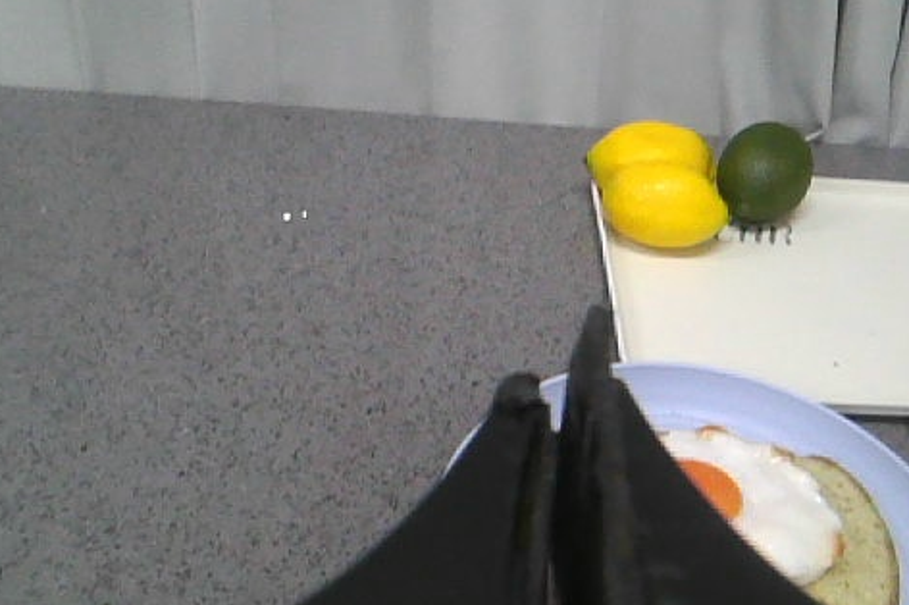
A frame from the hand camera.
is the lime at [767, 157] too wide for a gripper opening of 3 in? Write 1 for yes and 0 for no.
0

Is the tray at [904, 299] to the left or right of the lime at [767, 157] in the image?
Right.

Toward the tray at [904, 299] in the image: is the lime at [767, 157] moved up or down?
Down.

